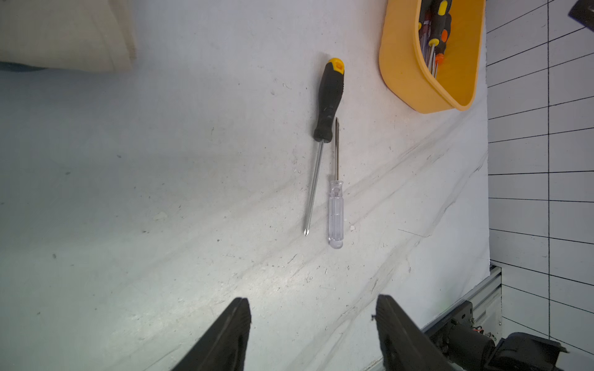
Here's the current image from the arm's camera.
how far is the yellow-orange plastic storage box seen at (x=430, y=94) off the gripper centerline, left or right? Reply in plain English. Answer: Should be 16.4 cm to the right.
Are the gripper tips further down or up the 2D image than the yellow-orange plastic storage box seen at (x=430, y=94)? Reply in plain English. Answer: In the 2D image, the gripper tips appear further down.
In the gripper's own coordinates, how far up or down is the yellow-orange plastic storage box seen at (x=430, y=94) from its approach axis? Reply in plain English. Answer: Move 6.5 cm up.
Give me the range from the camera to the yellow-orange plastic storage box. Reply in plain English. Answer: Somewhere near 27.3 cm.
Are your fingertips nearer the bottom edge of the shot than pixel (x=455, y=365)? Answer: No.
